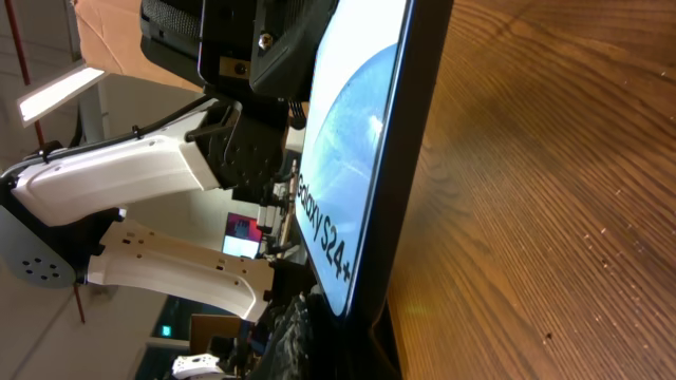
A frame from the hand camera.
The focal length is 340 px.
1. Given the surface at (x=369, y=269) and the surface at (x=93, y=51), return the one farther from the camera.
the surface at (x=93, y=51)
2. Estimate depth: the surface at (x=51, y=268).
approximately 33.4 cm
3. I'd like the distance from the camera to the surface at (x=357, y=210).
approximately 6.7 cm
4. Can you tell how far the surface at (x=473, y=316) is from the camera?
approximately 29.3 cm
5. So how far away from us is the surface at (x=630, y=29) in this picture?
approximately 20.4 cm
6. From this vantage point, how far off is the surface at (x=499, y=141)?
approximately 30.5 cm
